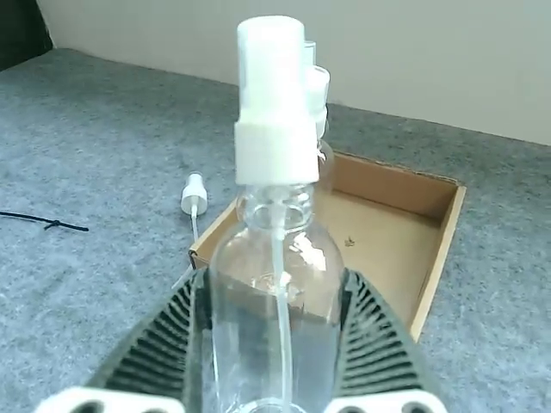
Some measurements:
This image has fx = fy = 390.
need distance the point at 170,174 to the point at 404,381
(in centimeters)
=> approximately 34.7 cm
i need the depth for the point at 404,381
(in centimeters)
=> approximately 8.2 cm
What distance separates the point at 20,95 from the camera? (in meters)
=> approximately 0.540 m
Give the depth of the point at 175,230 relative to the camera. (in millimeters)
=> approximately 331 mm
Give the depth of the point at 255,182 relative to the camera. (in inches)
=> approximately 3.7 in
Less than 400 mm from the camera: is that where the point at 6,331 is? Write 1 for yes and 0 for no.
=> 1
